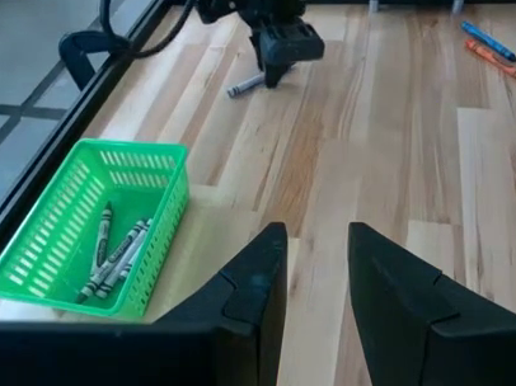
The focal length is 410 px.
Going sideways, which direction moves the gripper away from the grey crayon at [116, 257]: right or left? right
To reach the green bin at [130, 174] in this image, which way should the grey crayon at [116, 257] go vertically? up
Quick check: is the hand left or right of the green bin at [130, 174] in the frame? right
